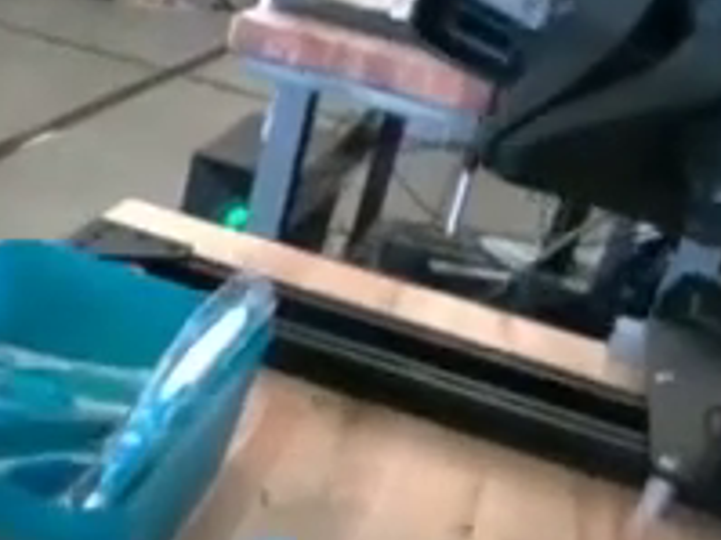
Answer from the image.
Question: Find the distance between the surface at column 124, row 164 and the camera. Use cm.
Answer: approx. 364.1 cm

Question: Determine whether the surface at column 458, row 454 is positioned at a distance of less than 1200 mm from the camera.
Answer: yes

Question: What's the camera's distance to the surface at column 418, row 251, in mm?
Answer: approx. 2740 mm

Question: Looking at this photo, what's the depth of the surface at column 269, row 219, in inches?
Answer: approx. 65.1 in

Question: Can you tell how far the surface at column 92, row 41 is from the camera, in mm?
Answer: approx. 4798 mm

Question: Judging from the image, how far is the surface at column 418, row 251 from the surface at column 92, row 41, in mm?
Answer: approx. 2548 mm

